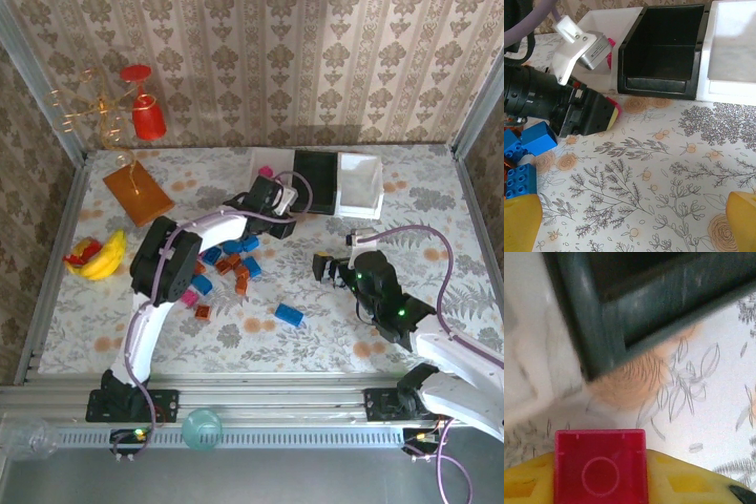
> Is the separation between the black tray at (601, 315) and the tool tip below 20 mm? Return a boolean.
False
